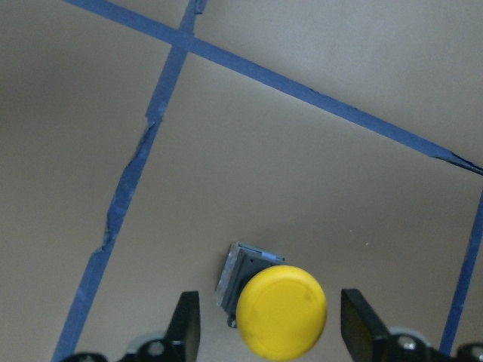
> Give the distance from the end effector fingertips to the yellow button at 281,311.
15 millimeters
